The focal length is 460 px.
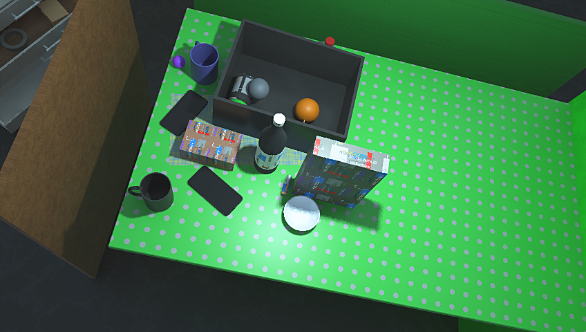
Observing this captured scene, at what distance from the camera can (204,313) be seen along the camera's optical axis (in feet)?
6.65

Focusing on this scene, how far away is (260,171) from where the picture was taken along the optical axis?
1.43 m

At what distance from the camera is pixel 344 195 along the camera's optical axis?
1354 millimetres

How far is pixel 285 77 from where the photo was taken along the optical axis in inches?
62.15

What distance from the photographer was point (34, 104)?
1.16m

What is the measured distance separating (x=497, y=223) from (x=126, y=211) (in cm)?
115.9

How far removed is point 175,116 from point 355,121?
592mm

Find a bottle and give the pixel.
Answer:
(271,146)

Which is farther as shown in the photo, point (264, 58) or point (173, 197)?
point (264, 58)

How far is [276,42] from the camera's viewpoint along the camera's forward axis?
148.6 cm

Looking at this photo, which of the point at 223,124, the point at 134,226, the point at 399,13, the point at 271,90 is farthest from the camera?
the point at 399,13

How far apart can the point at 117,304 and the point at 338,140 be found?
1275mm

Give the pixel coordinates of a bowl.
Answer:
(301, 213)

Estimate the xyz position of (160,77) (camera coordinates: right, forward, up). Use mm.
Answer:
(-692, 2420, 464)

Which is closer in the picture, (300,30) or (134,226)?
(134,226)

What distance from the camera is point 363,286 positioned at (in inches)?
53.52

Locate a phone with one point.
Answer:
(215, 190)

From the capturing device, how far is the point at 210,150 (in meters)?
1.37

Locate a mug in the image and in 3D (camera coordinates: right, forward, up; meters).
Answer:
[204,58], at (-0.292, 1.521, 0.353)

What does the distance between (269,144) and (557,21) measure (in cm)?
109.2

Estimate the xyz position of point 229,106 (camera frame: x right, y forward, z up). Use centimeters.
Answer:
(-18.4, 133.3, 17.2)
